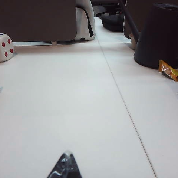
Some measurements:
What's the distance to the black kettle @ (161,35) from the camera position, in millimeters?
about 487 mm
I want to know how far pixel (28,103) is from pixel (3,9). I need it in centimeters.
about 47.1 cm
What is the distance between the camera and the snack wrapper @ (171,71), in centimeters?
about 47.8 cm
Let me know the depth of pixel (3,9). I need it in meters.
about 0.639 m
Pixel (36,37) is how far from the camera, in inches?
about 27.9 in
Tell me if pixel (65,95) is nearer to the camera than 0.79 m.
yes
